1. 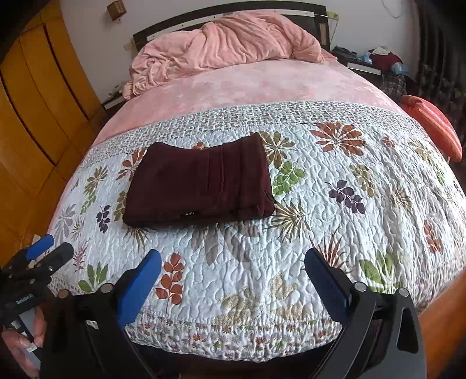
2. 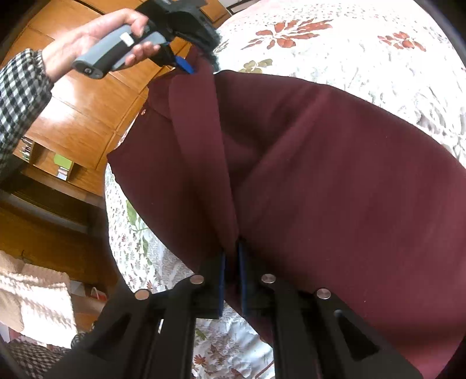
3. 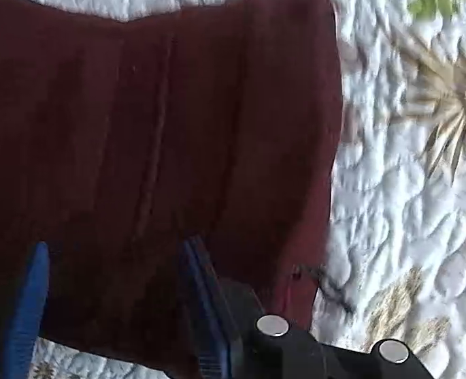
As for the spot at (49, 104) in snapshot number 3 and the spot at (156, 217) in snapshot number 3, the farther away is the spot at (49, 104) in snapshot number 3.
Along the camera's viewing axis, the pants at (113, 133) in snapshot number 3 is 19.7cm out.
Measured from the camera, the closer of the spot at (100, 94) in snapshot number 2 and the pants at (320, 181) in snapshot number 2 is the pants at (320, 181) in snapshot number 2.
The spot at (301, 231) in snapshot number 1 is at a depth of 29.6cm.
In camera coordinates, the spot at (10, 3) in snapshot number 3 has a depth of 24.3cm.
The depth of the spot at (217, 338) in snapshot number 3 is 8.4cm.
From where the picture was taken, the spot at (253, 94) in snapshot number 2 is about 15.0cm away.
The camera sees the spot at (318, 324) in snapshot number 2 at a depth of 5.1cm.
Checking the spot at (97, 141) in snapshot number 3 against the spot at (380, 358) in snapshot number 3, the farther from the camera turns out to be the spot at (97, 141) in snapshot number 3.
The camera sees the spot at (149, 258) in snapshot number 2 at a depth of 17.5cm.
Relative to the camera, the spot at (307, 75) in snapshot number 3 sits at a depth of 17.7cm.
